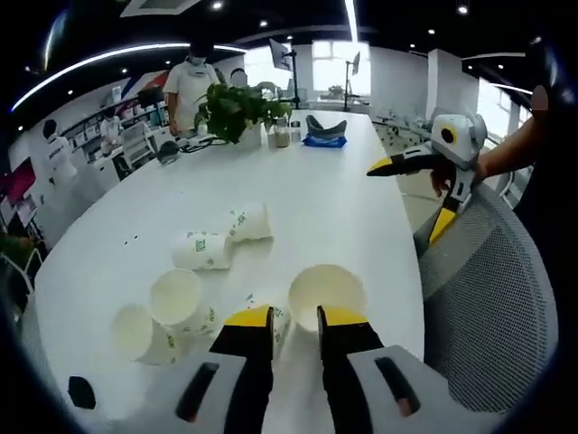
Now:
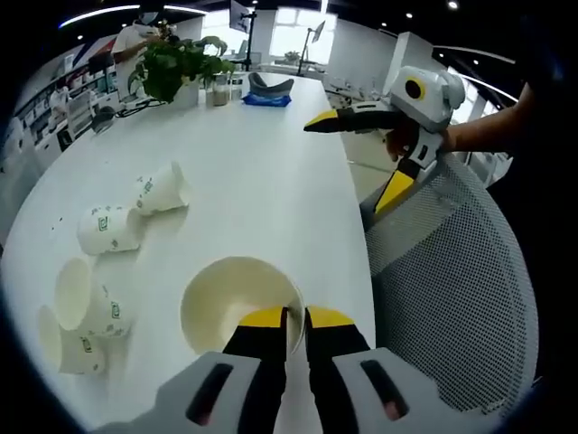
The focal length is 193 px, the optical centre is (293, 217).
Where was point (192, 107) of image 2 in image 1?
[256, 147]
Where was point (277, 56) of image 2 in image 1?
[322, 91]
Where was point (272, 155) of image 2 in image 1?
[339, 195]
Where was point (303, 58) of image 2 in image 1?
[347, 92]
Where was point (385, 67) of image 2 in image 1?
[423, 91]
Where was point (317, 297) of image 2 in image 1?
[381, 309]
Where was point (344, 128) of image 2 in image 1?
[397, 172]
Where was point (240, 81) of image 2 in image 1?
[298, 124]
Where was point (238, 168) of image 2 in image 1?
[312, 206]
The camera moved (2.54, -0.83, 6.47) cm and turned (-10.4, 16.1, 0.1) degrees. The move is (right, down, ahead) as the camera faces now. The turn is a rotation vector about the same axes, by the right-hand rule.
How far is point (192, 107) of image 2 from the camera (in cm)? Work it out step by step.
In image 1: (256, 147)
Lens distortion: too large to triangulate
Estimated depth ≈ 56.6 cm
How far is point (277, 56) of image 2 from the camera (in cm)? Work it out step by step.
In image 1: (322, 91)
Lens distortion: too large to triangulate
Estimated depth ≈ 320.2 cm
